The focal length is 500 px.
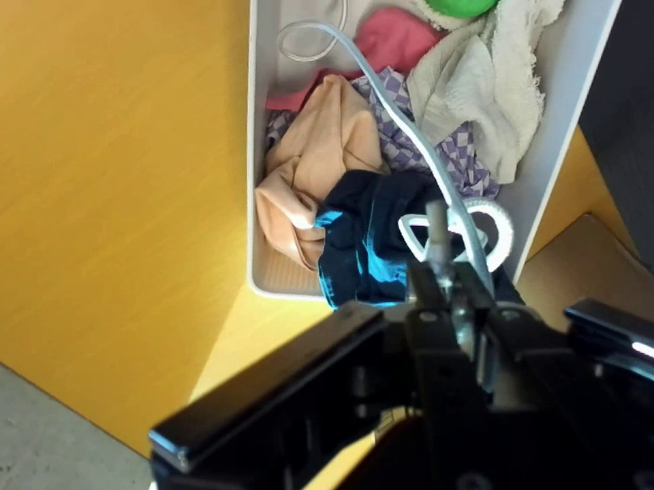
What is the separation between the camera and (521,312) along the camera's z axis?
0.129 metres

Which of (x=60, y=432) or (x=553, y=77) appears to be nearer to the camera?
(x=553, y=77)

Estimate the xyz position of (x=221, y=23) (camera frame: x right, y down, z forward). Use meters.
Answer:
(-0.115, -0.242, 0.556)

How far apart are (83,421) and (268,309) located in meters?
0.358

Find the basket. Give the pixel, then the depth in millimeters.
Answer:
(251, 156), 441 millimeters

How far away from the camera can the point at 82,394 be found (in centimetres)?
83.8

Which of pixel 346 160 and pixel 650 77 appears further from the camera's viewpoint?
pixel 650 77

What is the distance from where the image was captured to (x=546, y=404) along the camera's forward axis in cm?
9.3

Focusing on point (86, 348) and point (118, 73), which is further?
point (86, 348)

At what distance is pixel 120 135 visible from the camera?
625 millimetres

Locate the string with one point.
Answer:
(399, 116)

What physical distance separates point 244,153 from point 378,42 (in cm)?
21.8

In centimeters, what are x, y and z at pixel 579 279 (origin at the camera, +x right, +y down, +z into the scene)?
(29.6, 4.0, 56.7)

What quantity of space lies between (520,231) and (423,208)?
0.363 ft

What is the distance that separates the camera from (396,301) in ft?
1.467

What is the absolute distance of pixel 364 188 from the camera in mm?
482

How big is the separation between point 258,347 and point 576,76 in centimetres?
57.3

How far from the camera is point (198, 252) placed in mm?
705

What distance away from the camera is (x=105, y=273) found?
0.726m
